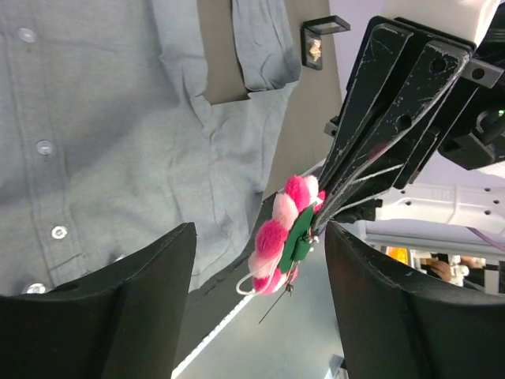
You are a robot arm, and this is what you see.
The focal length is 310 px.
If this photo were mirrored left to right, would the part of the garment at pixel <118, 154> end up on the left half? no
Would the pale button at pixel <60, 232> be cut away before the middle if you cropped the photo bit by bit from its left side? yes
